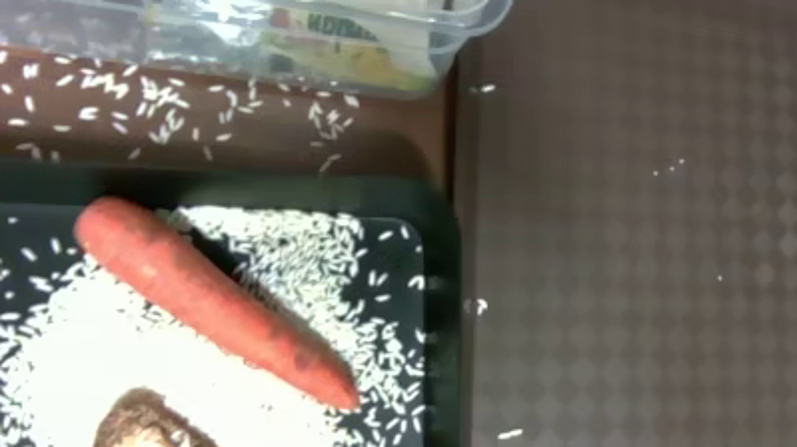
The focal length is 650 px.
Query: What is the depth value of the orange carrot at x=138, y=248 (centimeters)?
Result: 25.3
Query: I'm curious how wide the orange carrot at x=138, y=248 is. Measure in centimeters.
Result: 2.5
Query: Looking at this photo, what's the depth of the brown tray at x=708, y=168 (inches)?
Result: 14.0
